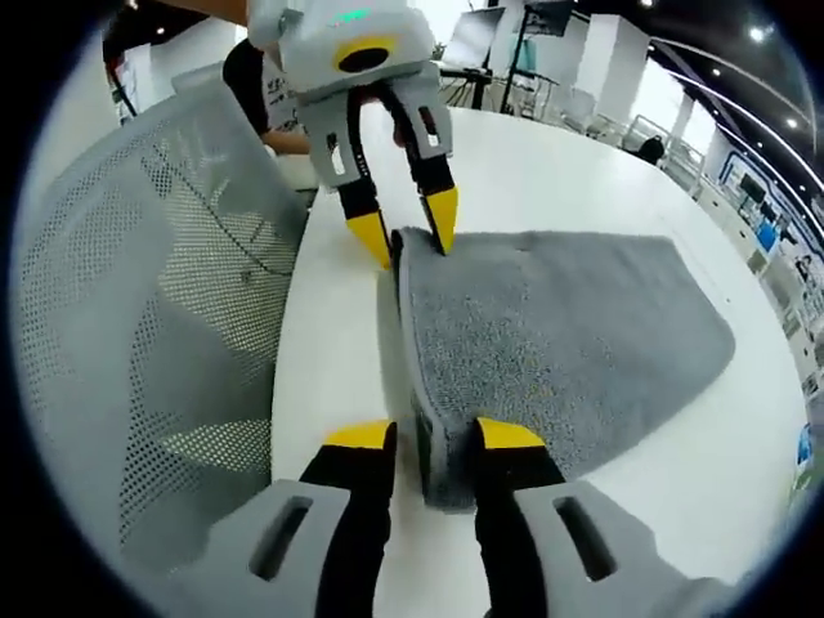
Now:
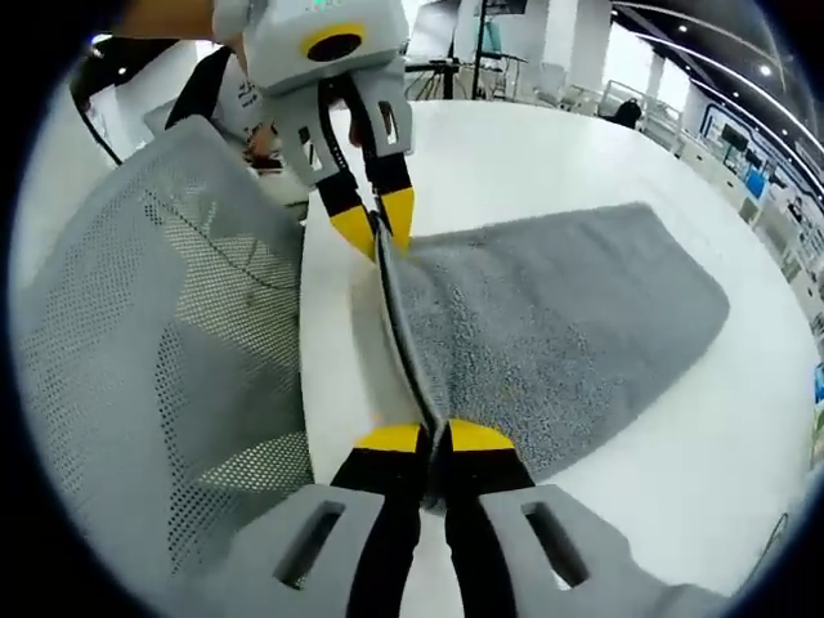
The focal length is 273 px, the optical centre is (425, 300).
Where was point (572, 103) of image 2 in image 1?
[597, 132]
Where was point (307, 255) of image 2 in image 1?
[306, 243]
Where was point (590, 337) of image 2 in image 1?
[598, 372]
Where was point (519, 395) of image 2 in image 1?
moved
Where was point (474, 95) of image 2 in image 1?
[502, 111]
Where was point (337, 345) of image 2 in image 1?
[328, 345]
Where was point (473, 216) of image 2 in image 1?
[490, 229]
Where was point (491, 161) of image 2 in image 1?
[514, 176]
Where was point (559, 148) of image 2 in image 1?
[583, 173]
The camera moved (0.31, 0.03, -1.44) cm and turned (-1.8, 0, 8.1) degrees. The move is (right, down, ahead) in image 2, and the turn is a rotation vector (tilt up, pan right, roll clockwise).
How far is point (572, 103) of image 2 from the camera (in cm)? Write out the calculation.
Match in image 1: (597, 132)
Lens distortion: too large to triangulate
Depth ≈ 239.7 cm
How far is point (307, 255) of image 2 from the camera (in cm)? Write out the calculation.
Match in image 1: (306, 243)
Lens distortion: too large to triangulate
Depth ≈ 22.8 cm
